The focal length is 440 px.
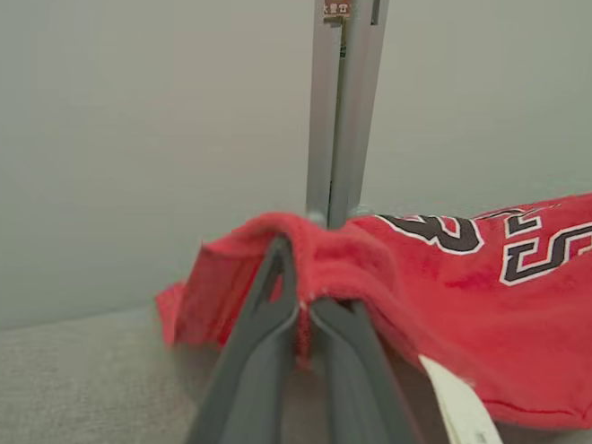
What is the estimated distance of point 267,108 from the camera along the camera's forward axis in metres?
0.47

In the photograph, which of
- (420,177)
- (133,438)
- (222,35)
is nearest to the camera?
(133,438)

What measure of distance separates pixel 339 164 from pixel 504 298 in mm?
304

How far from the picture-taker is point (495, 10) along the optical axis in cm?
47.4

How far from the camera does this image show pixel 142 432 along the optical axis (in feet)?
0.63

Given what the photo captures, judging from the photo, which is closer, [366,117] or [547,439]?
[547,439]

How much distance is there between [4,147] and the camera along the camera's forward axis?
41.9 centimetres

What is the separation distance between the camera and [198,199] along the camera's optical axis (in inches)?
19.64

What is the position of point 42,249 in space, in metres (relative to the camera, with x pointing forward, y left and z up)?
(0.482, 0.284, -0.031)

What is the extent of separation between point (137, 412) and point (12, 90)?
1.131 ft

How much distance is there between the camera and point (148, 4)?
1.274ft

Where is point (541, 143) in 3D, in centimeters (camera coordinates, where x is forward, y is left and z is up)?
(58.5, -32.8, 10.6)

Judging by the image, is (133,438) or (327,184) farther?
(327,184)

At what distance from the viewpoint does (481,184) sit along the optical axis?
1.953ft

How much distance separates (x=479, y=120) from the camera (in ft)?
1.78

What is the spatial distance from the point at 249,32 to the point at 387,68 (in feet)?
0.51

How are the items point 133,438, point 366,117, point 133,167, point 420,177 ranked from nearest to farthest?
point 133,438 → point 133,167 → point 366,117 → point 420,177

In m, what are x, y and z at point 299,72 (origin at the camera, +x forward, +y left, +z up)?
(0.455, -0.003, 0.156)

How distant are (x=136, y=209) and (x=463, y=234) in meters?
0.35

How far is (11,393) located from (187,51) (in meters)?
0.33

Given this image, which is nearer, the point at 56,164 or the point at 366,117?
the point at 56,164

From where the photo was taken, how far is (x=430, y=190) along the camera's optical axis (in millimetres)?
582

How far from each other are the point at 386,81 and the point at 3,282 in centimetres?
49.2
